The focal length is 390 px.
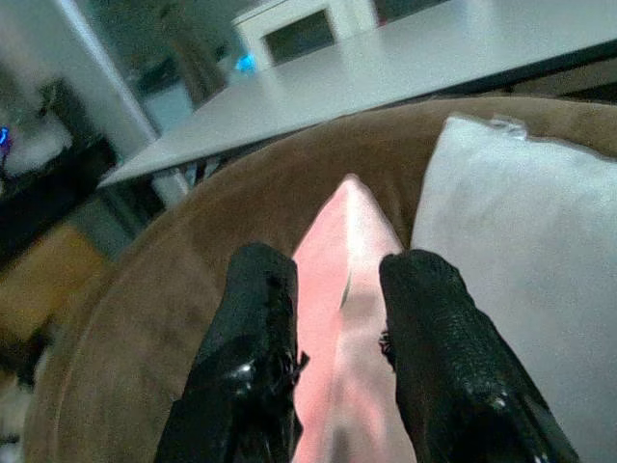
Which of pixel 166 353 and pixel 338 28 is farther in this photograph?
pixel 338 28

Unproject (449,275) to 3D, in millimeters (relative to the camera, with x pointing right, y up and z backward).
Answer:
(30, -10, -82)

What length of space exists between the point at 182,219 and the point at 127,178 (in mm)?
338

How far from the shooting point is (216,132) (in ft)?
2.797

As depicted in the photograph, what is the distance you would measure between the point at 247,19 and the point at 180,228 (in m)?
0.914

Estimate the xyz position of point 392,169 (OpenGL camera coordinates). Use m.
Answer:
(0.098, 0.067, -0.458)

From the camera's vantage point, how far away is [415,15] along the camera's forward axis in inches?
40.85

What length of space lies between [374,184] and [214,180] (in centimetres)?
24.9

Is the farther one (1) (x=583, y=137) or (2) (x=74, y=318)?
(2) (x=74, y=318)

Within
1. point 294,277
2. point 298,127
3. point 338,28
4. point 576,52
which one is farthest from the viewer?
point 338,28

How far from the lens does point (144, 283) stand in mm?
538

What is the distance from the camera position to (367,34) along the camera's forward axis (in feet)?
3.577

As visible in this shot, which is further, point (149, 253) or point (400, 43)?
point (400, 43)

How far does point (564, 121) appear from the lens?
364 mm

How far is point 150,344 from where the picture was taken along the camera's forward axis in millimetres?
517

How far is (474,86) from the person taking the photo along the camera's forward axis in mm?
512

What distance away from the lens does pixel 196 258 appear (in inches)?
21.39

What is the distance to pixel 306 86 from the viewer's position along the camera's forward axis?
0.859 m

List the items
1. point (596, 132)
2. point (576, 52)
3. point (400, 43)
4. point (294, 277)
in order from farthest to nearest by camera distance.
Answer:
point (400, 43) > point (576, 52) > point (596, 132) > point (294, 277)

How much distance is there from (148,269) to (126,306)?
0.055 metres

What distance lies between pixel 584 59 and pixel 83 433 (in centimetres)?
71.8

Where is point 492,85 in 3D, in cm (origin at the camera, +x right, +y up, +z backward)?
(23.3, 18.0, -49.7)
